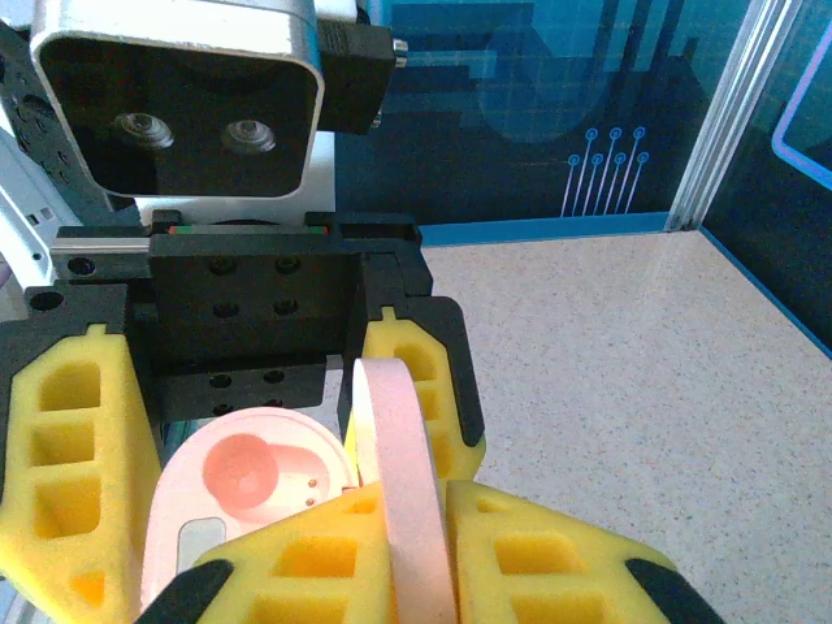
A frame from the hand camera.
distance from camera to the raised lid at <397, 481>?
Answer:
7.3cm
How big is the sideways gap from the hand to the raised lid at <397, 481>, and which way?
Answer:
left: 0.4cm
